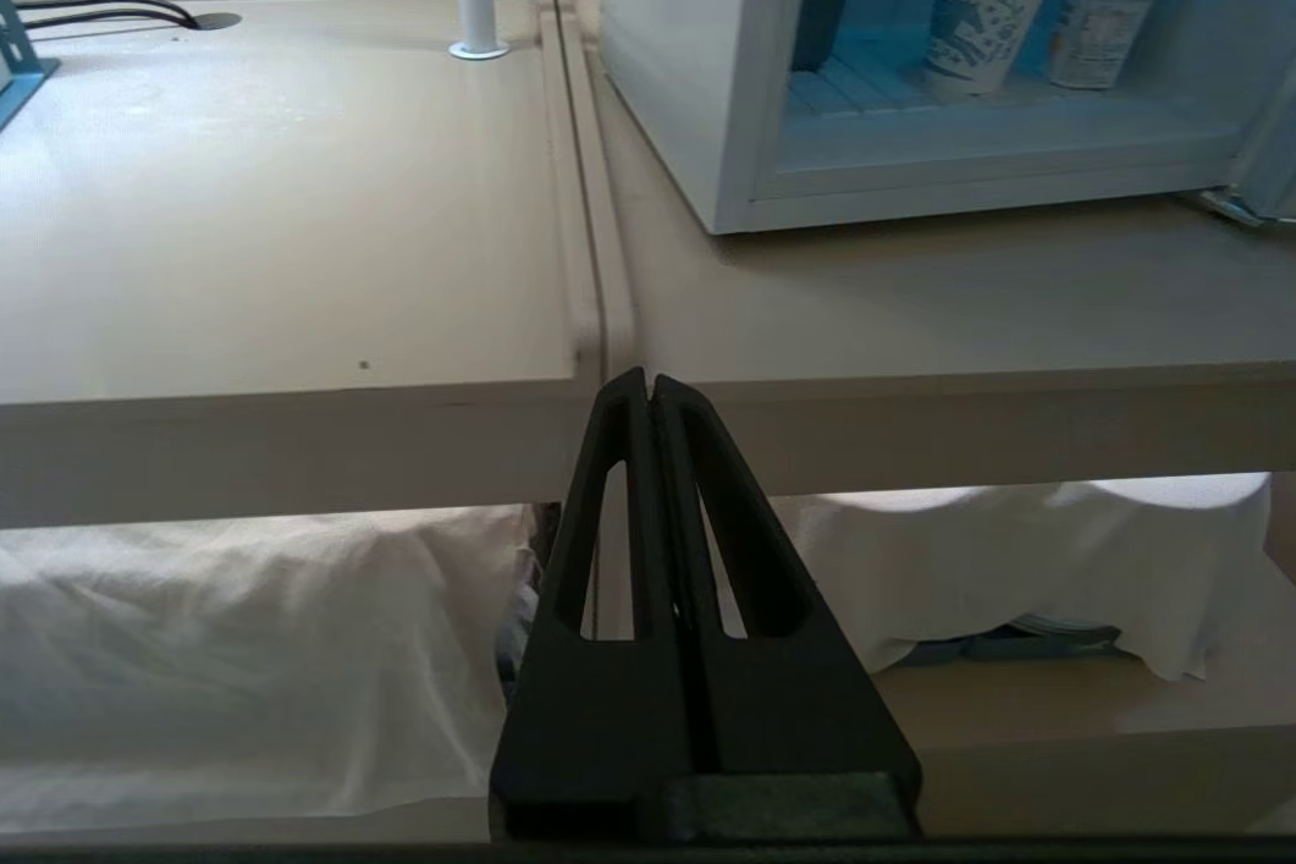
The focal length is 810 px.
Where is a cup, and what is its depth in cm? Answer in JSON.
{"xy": [974, 28], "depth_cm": 49.6}
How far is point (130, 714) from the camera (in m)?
0.729
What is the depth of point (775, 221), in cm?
47.3
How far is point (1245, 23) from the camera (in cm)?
47.7
